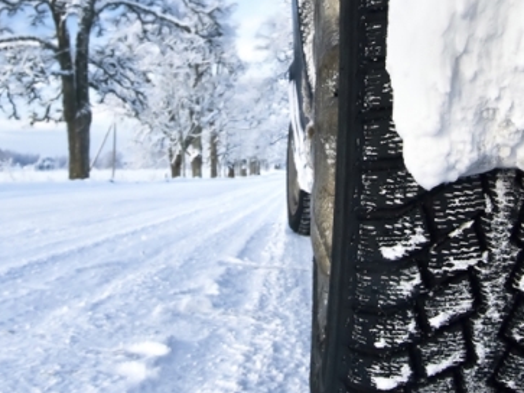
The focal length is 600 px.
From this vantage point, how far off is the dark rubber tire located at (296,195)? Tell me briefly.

The camera is 3.42 metres from the dark rubber tire located at (296,195).

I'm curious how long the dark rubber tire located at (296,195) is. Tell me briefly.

Approximately 0.63 metres.

